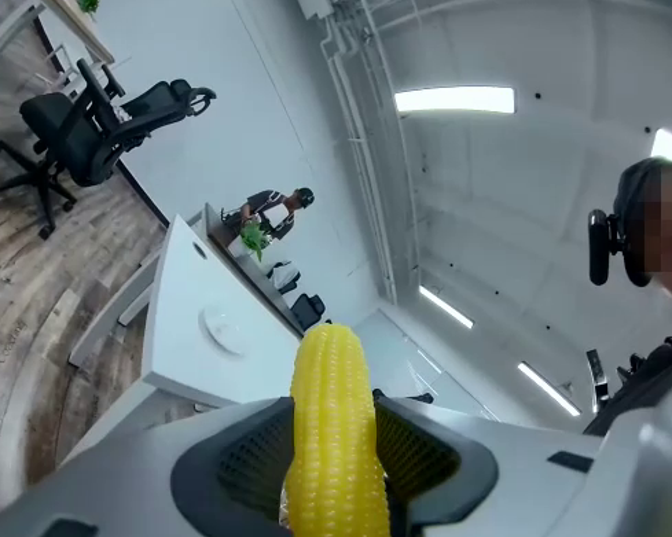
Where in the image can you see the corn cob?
(338, 471)

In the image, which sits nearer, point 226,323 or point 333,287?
point 226,323

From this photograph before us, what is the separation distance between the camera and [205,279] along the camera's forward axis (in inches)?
19.19

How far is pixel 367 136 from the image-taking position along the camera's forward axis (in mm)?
3125

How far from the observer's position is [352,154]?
11.052 feet

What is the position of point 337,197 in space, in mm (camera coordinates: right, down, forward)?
(25, -1251, 3575)

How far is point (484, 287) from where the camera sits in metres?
3.519

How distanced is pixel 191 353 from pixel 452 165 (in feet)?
12.192

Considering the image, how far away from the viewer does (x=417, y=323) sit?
4498 mm

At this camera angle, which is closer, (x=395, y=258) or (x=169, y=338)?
(x=169, y=338)

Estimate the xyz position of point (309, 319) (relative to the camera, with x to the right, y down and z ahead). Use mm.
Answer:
(-378, 733, 2915)

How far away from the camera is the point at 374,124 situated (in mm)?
3039

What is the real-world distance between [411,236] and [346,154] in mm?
2093

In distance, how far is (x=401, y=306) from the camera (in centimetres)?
494.3

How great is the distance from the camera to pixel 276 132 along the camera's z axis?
262.0cm

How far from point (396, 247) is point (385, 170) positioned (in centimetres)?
169.5

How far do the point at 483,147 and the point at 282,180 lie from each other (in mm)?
2821

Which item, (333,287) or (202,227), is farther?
(333,287)
